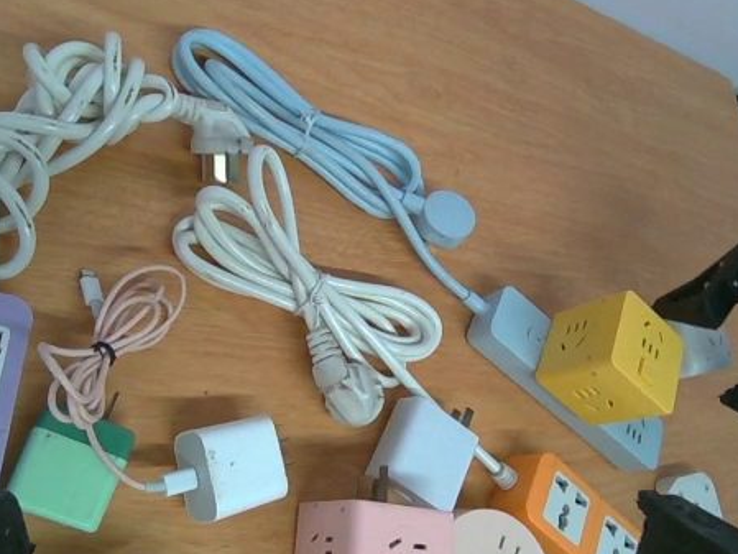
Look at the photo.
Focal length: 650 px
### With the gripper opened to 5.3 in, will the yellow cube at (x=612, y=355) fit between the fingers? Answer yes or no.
yes

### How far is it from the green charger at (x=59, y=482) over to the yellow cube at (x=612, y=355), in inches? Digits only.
11.8

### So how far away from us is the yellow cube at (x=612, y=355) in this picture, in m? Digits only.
0.373

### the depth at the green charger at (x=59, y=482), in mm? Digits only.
261

